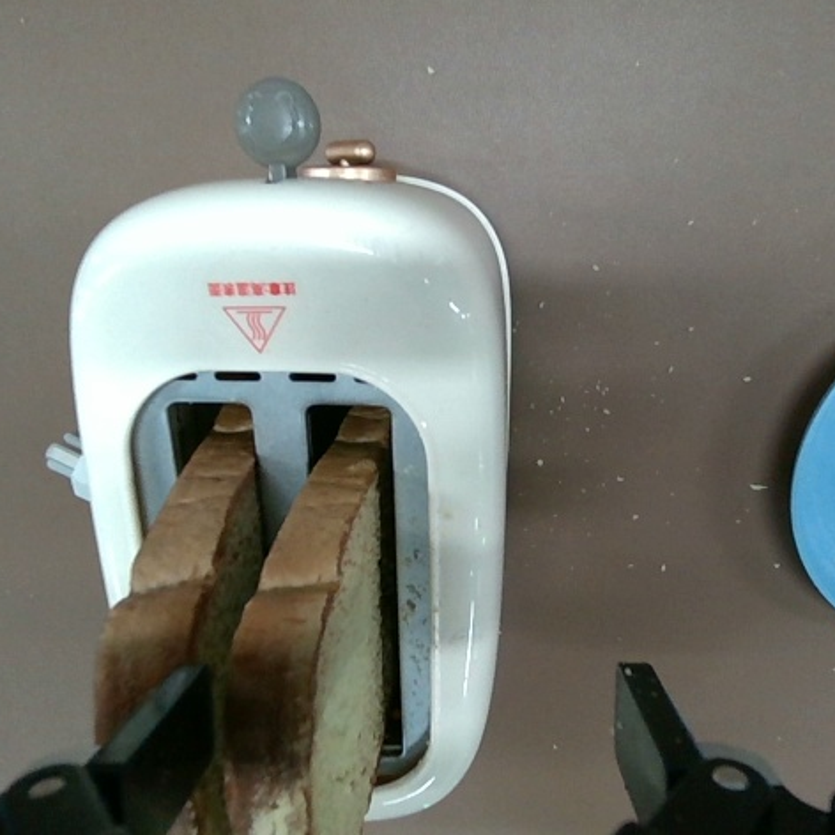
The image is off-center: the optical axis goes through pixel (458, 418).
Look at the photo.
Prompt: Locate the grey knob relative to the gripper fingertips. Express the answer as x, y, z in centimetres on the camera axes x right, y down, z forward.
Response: (-3.9, -14.5, 2.1)

